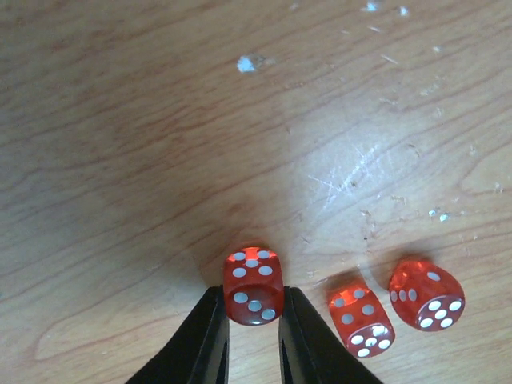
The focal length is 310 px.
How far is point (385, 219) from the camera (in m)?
0.10
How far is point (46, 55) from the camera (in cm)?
6.6
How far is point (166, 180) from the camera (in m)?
0.08
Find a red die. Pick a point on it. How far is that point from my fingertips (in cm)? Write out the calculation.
Where the fingertips would meet: at (255, 306), depth ≈ 9.5 cm
Red die: at (254, 285), depth ≈ 8.3 cm
Ahead = object depth − fingertip depth = 8.3 − 9.5 = -1.2 cm
Right of the fingertips ≈ 0.0 cm
Down from the fingertips ≈ -1.0 cm
Distance = √(ahead² + right² + down²) = √((-1.2)² + 0.0² + (-1.0)²) = 1.6 cm
